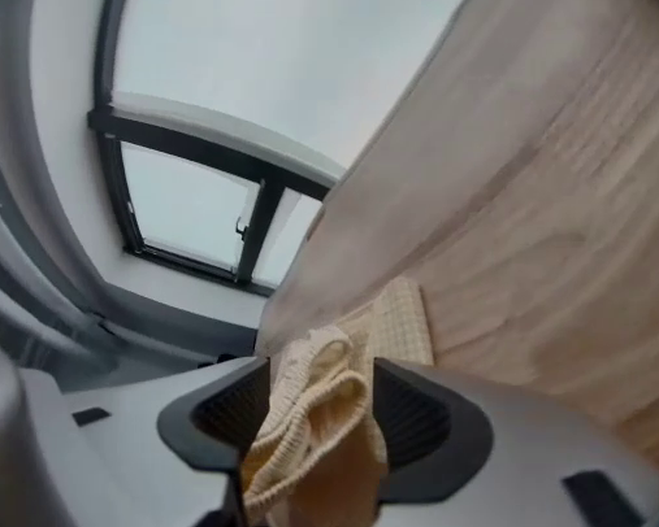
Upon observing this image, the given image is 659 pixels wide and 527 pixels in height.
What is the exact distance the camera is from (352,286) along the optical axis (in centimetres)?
24.6

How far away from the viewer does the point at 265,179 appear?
2.246ft

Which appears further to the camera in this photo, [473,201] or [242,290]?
[242,290]

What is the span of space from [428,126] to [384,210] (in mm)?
116

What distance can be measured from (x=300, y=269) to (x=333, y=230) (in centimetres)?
17.5

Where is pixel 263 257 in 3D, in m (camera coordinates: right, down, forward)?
(-0.397, -0.035, 1.128)

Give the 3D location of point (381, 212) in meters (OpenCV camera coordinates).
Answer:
(0.065, -0.064, 0.236)

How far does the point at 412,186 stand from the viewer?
0.193m

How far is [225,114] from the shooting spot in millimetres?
553

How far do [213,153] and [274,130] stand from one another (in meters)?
0.239

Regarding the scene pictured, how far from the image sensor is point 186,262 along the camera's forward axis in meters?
1.115

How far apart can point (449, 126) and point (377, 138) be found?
182 mm

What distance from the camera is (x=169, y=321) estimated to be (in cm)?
118.4

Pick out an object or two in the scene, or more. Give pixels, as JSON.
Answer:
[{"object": "bunched elastic waistband", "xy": [311, 390]}, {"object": "desk", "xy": [551, 195]}, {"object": "pants", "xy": [402, 317]}]

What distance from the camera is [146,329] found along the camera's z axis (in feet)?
3.922

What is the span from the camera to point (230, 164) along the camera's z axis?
62.0cm

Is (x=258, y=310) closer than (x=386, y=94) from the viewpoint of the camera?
No

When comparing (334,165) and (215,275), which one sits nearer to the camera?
(334,165)
